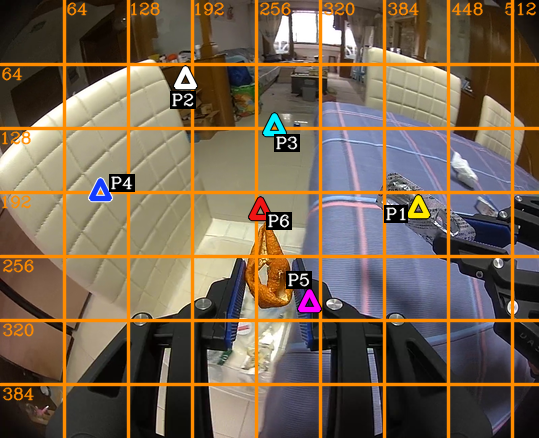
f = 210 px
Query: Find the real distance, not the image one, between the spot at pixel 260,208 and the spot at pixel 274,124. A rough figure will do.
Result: 1.3 m
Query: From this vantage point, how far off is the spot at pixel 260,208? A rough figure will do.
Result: 1.3 m
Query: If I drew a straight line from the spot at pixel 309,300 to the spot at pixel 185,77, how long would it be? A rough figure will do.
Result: 2.4 m
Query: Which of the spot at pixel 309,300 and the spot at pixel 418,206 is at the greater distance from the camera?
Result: the spot at pixel 418,206
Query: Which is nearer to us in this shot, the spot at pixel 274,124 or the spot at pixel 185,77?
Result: the spot at pixel 185,77
